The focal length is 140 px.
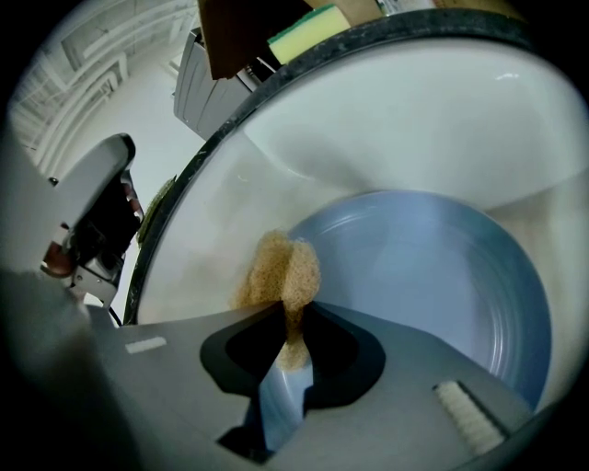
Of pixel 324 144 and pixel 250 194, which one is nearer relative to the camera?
pixel 324 144

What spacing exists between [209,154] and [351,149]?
16.6 cm

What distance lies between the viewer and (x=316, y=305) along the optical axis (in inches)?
3.61

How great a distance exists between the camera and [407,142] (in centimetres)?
7.8

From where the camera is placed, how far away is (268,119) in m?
0.13

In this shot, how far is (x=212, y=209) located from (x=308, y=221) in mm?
120

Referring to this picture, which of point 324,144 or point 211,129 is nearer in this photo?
point 324,144

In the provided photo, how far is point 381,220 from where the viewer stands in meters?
0.12

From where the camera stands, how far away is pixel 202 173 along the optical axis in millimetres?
150

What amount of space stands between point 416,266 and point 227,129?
0.26 meters

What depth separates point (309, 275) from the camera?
3.77 inches

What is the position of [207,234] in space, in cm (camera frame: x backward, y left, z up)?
(-15.5, 11.0, -0.1)

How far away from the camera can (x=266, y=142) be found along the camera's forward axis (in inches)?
6.26

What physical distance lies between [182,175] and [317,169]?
161 mm

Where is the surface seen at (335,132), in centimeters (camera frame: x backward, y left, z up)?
(-10.7, -3.5, 9.1)

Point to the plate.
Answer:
[433,267]

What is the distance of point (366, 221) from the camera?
124 mm
